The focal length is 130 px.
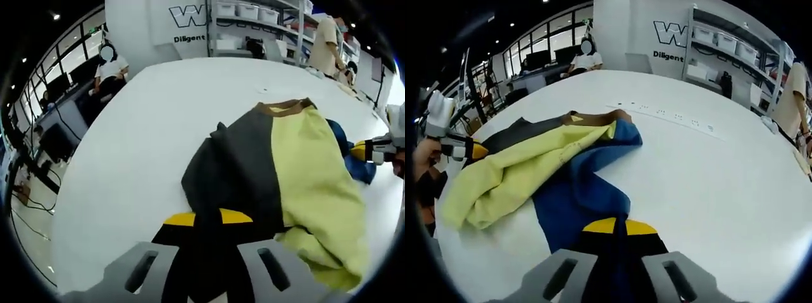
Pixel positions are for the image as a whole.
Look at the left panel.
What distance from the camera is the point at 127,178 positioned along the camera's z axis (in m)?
0.155

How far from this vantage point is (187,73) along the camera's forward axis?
1.454ft

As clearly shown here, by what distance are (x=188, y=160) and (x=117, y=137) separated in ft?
0.513

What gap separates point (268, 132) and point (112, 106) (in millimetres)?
411

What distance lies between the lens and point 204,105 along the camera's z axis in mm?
264

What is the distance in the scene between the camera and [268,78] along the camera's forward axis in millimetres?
402

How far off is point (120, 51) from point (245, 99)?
2.253 m

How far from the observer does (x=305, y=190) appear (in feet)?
0.368

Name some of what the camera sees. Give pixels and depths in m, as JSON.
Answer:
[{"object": "garment", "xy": [278, 170], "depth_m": 0.137}, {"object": "bench", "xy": [145, 139], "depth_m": 0.204}]

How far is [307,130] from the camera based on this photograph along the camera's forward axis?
0.174m

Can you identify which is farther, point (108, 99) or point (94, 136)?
point (108, 99)

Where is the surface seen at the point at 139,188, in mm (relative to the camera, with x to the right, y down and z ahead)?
(-81, 45, 146)

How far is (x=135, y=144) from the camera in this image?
0.198m

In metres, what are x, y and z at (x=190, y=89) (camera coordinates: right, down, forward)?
(-0.041, -0.164, 0.327)

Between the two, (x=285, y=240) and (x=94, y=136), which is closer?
(x=285, y=240)

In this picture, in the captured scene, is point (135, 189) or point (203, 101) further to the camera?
point (203, 101)

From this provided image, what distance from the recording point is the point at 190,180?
0.138 m

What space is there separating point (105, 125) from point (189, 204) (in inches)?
10.82
